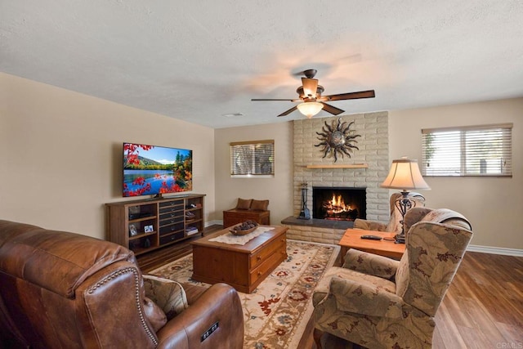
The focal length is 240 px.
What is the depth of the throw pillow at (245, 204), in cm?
556.6
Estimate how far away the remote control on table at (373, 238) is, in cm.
248.8
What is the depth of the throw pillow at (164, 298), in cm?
124.9
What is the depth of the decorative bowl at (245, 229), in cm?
310.1
